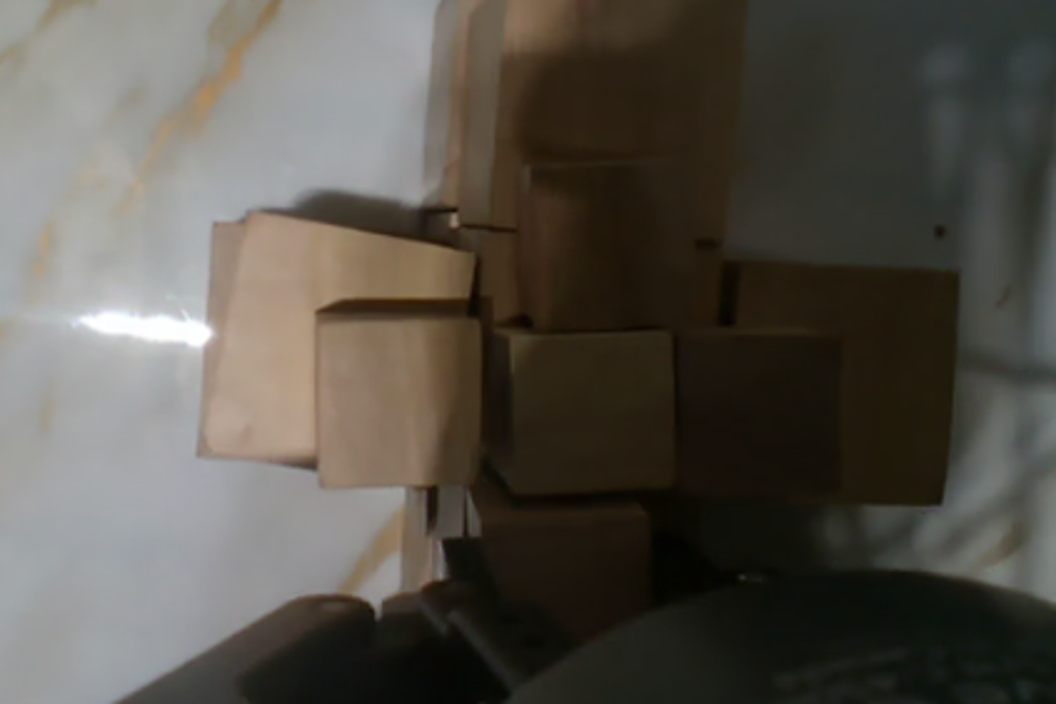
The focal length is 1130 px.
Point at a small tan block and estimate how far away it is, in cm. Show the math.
Position in the image: (398, 355)
Opposite edges: (399, 310), (399, 485)
Apparent span = 485 - 310 = 175 px
Actual span ≈ 3.3 cm
Distance = focal length × actual span / apparent span = 1130 × 3.3 / 175 = 21.3 cm
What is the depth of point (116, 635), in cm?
33.9
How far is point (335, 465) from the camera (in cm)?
21.4
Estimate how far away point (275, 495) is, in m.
0.339
